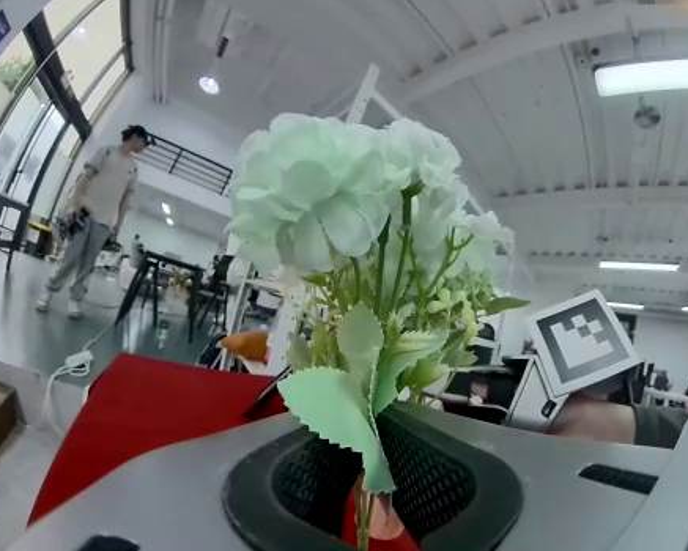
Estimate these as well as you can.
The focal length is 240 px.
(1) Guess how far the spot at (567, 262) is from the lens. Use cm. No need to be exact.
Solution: 313 cm.
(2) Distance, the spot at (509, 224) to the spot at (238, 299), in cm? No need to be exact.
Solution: 361 cm.
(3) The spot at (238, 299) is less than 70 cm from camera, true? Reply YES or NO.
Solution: NO.
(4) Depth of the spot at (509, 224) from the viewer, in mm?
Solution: 3021 mm.
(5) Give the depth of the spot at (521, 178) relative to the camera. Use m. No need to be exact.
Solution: 2.18 m.
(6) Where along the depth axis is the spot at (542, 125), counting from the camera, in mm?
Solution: 1461 mm.
